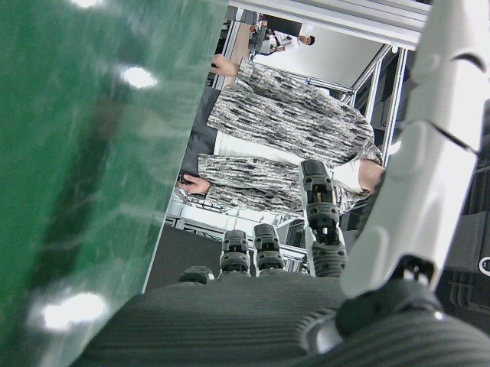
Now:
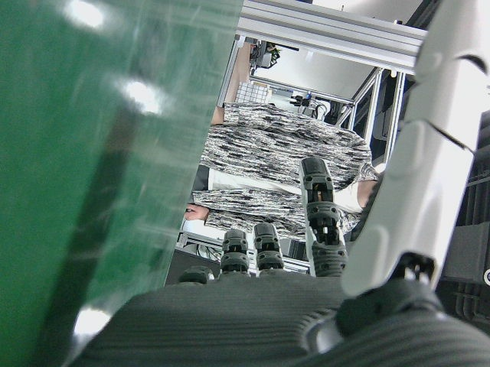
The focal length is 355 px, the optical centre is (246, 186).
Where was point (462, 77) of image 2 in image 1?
moved
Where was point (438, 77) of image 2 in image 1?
moved
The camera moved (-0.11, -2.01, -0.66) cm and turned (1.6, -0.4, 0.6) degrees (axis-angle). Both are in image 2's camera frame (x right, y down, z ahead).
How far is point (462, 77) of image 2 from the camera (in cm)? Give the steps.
Same point in image 1: it moved, so can't triangulate
Depth by eye ≈ 8.3 cm
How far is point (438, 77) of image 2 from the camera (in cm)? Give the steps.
Same point in image 1: it moved, so can't triangulate
Depth by eye ≈ 8.5 cm
